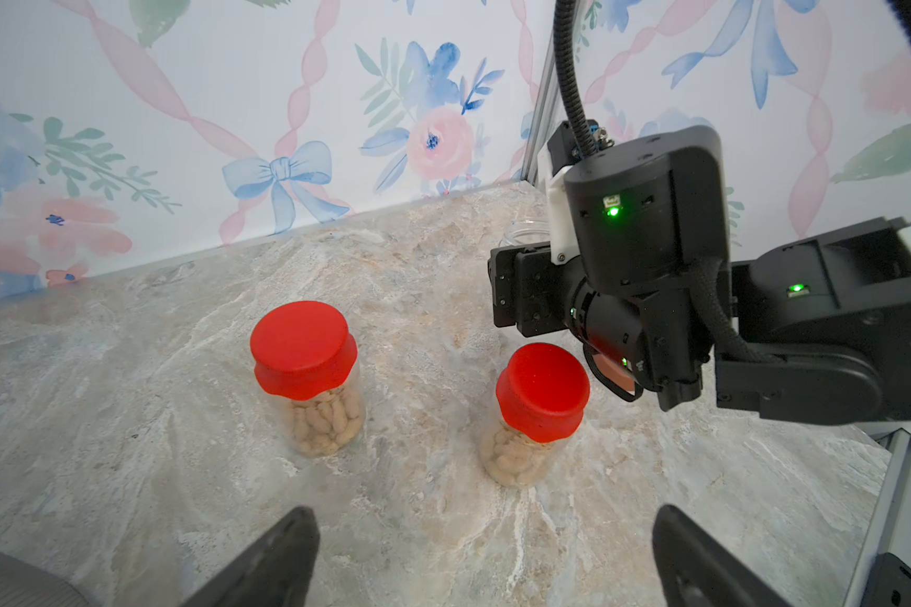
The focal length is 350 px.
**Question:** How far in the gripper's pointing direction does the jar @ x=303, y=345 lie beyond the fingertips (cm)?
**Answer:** 15.0 cm

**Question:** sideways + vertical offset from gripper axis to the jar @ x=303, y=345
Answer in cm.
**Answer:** 12.9 cm to the left / 3.9 cm down

